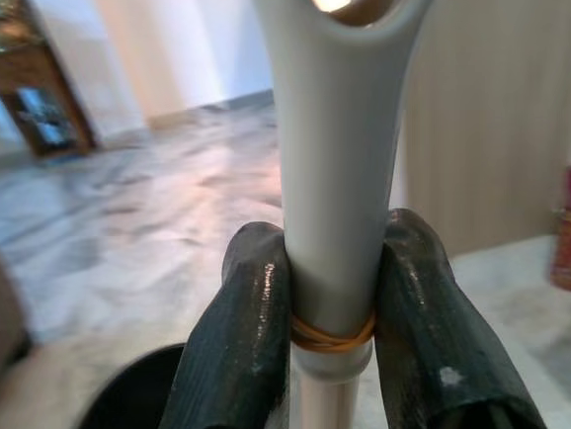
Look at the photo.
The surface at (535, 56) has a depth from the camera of 837 mm.
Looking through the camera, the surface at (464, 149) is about 926 mm away.
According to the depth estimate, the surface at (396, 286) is 73 mm from the camera.
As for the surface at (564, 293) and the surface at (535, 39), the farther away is the surface at (564, 293).
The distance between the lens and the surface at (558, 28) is 816 mm.
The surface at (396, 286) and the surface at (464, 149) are 956 mm apart.
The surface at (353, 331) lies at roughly 86 mm from the camera.
